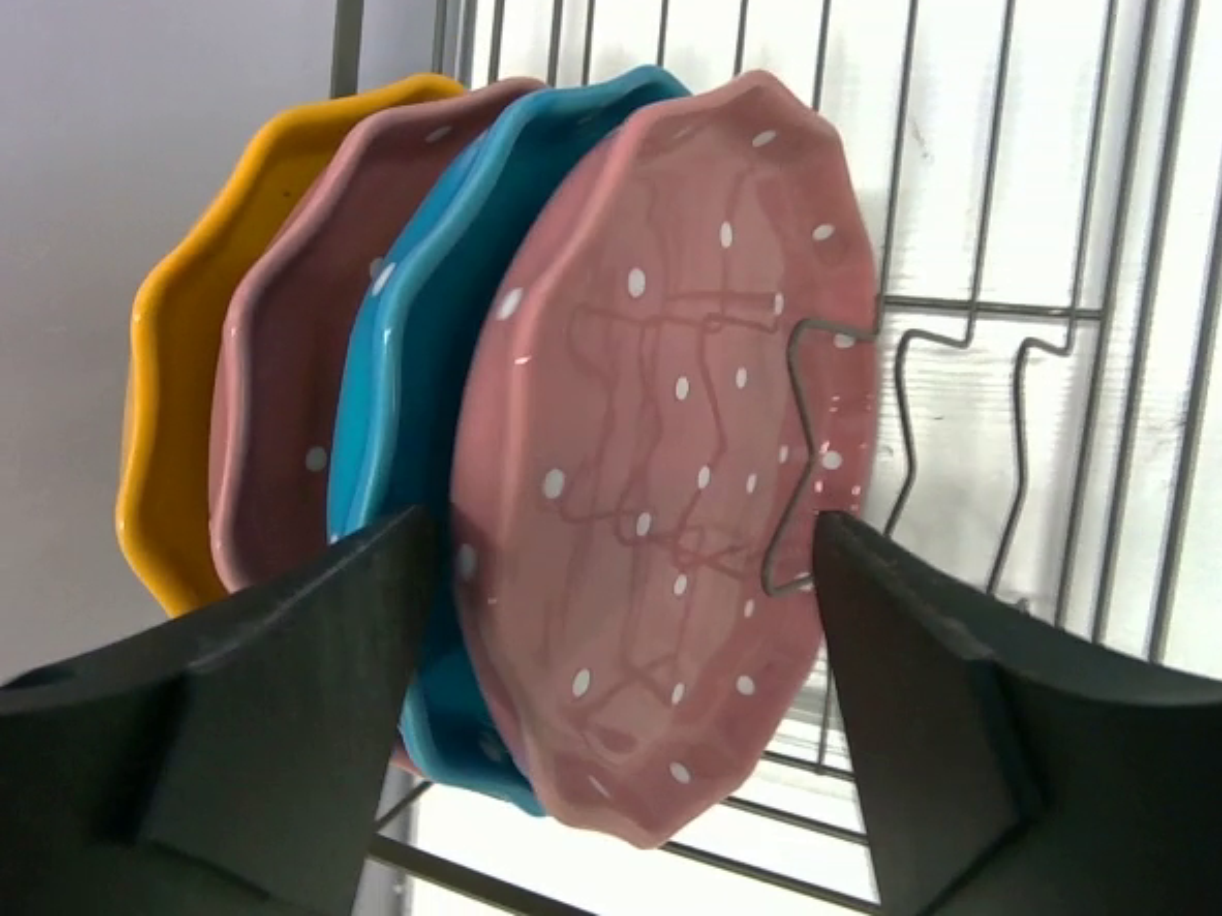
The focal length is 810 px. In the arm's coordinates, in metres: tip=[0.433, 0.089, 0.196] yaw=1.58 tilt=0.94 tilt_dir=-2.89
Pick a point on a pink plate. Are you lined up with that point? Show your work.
Pink plate: pixel (631, 451)
Going straight down, the gripper lands at: (692, 506)
Error right in the image ~ -0.007 m
Error up in the image ~ 0.013 m
Image right, in the arm's axes = (cos(yaw), sin(yaw)) = (cos(1.58), sin(1.58)) = (-0.009, 1.000)
Image up, in the arm's axes = (-sin(yaw), cos(yaw)) = (-1.000, -0.009)
Move = error right * image right + error up * image up = -0.007 * (-0.009, 1.000) + 0.013 * (-1.000, -0.009) = (-0.013, -0.007) m
Goal = tip + move = (0.433, 0.089) + (-0.013, -0.007) = (0.420, 0.082) m
Length of the move = sqrt((-0.013)**2 + (-0.007)**2) = 0.015 m
Lined up (within 0.02 m)? 0.015 < 0.02, so yes
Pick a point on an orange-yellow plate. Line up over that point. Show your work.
Orange-yellow plate: pixel (180, 304)
Going straight down, the gripper lands at: (692, 506)
Error right in the image ~ -0.098 m
Error up in the image ~ 0.044 m
Image right, in the arm's axes = (cos(yaw), sin(yaw)) = (cos(1.58), sin(1.58)) = (-0.009, 1.000)
Image up, in the arm's axes = (-sin(yaw), cos(yaw)) = (-1.000, -0.009)
Move = error right * image right + error up * image up = -0.098 * (-0.009, 1.000) + 0.044 * (-1.000, -0.009) = (-0.043, -0.098) m
Goal = tip + move = (0.433, 0.089) + (-0.043, -0.098) = (0.390, -0.009) m
Length of the move = sqrt((-0.043)**2 + (-0.098)**2) = 0.107 m
Lined up before the move (within 0.02 m)? 0.107 >= 0.02, so no
